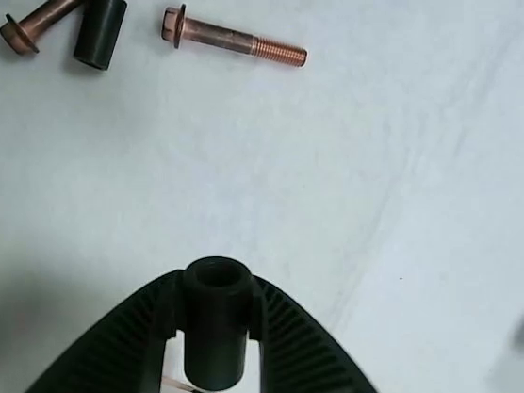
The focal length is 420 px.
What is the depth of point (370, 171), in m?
0.24
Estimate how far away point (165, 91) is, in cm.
22.3
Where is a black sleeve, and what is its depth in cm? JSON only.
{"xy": [215, 325], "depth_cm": 12.6}
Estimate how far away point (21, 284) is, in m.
0.23
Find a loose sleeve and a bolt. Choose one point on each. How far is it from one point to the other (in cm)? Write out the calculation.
Loose sleeve: pixel (101, 31), depth ≈ 20.3 cm
Bolt: pixel (237, 39), depth ≈ 21.3 cm
Difference across the image ≈ 6.5 cm
Depth difference = 21.3 - 20.3 = 1.0 cm
Straight-line distance = √(difference across the image² + depth difference²) = √(6.5² + 1.0²) = 6.6 cm
